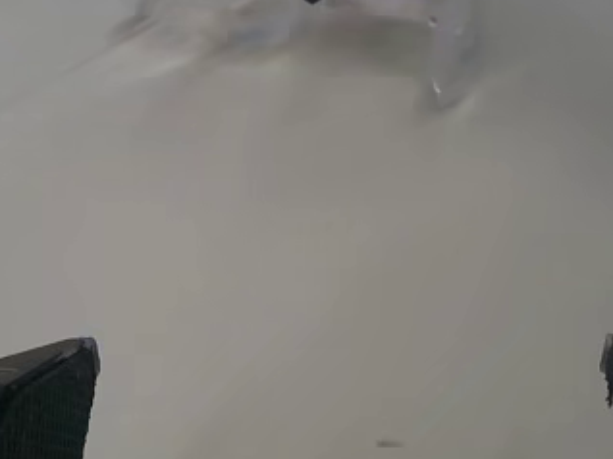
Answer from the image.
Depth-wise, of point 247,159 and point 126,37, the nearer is point 247,159.
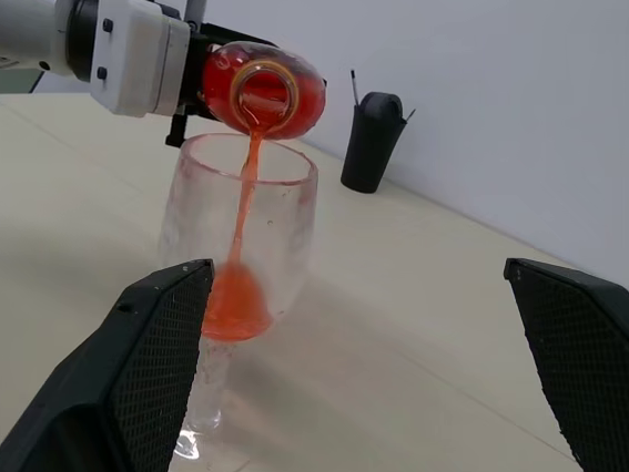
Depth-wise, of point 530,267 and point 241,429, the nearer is point 530,267.
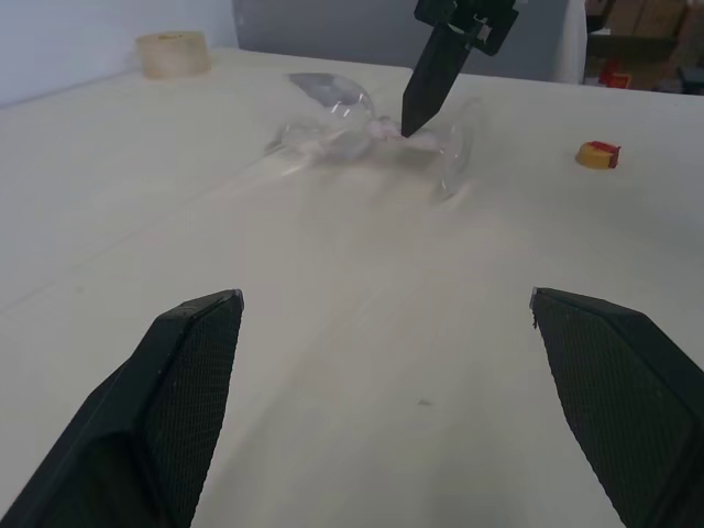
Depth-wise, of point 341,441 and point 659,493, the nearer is point 659,493.
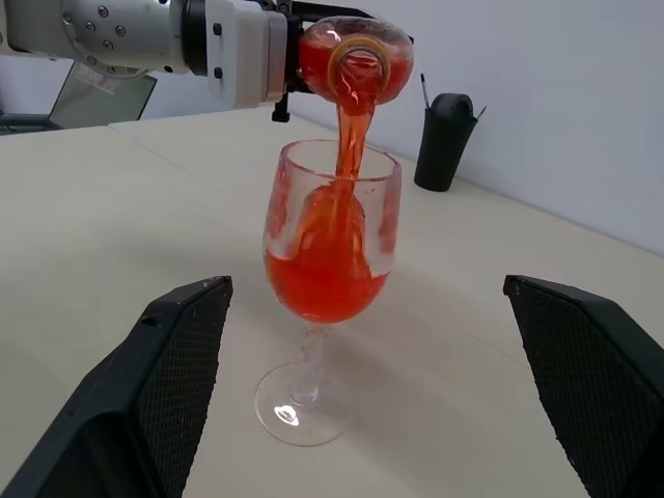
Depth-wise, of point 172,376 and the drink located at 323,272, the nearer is point 172,376.
